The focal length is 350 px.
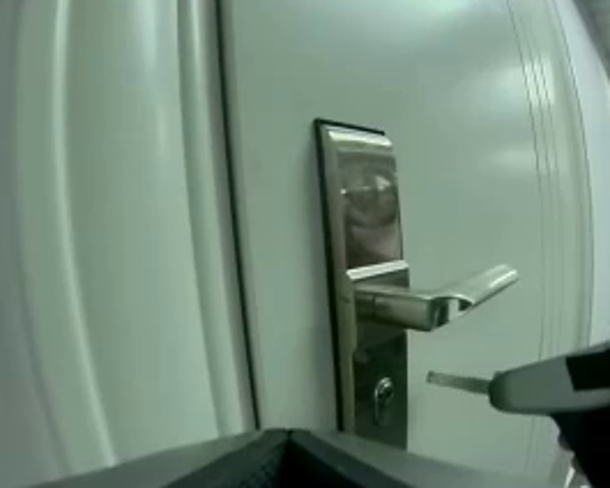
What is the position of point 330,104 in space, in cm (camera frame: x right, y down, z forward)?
(1.7, -9.5, 22.9)

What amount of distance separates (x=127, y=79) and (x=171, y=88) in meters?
0.024

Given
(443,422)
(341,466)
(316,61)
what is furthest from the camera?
(443,422)

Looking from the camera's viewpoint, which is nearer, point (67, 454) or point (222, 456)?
point (222, 456)

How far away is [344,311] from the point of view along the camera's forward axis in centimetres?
22.0

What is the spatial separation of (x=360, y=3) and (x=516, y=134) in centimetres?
33.9

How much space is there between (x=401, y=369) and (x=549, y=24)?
0.961 meters

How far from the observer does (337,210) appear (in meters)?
0.218

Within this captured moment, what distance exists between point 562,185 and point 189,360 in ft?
2.565

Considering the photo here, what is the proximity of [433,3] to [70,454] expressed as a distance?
0.479 m

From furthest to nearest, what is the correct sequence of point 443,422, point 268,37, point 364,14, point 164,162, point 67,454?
point 443,422 > point 364,14 > point 268,37 > point 164,162 > point 67,454

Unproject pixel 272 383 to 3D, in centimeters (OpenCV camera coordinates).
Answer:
(-1.9, 8.2, 19.3)

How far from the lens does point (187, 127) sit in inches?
6.60

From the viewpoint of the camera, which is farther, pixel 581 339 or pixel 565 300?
pixel 581 339

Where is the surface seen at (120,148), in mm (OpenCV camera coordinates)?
(-79, -42, 138)

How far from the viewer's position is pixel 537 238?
0.507 metres

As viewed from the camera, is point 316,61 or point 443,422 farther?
point 443,422

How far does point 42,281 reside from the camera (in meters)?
0.110

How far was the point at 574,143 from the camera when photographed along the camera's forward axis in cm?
72.0

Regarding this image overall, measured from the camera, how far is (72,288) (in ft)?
0.384

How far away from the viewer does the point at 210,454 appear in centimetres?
8.1

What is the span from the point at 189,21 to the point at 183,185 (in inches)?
3.70

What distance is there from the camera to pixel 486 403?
387 millimetres
